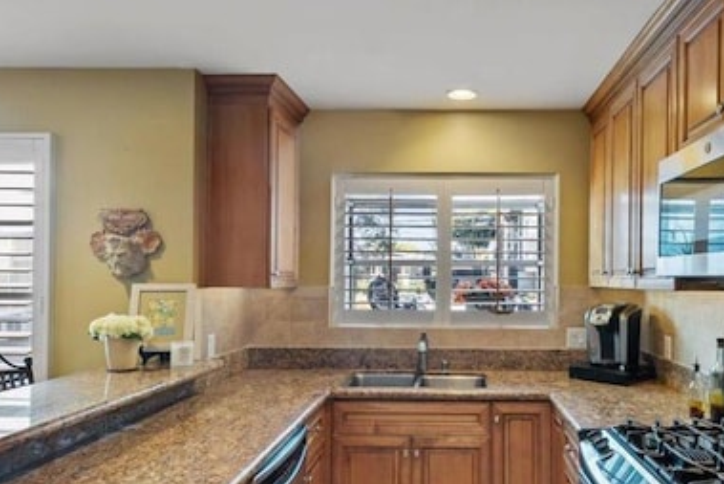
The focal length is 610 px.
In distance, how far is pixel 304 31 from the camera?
2579 mm

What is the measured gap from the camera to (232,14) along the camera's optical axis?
8.04 ft

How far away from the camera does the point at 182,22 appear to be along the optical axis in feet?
8.38

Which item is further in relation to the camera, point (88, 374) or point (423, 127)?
point (423, 127)

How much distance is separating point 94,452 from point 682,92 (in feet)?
7.54

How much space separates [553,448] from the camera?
2717mm

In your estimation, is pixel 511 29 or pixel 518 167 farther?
pixel 518 167

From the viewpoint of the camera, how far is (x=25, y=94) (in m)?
3.21

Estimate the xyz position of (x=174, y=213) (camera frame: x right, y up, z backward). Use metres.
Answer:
(-0.88, 0.13, -3.08)

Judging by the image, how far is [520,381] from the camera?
10.2ft

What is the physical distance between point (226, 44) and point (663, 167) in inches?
73.9

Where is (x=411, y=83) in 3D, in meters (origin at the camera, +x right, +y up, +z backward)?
(0.27, 0.80, -3.14)

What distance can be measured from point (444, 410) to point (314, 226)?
142 cm

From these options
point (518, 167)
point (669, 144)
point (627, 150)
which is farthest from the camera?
point (518, 167)

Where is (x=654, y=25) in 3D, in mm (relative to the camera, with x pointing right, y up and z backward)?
(1117, 822, -2245)

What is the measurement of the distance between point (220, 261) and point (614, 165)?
6.70 feet

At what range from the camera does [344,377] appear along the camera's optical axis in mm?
3344

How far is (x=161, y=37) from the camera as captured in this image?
2.73 m

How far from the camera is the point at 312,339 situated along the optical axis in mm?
3665

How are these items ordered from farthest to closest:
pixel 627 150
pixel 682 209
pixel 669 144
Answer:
pixel 627 150, pixel 669 144, pixel 682 209

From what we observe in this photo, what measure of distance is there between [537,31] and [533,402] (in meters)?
1.66

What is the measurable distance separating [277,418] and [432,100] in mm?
1935
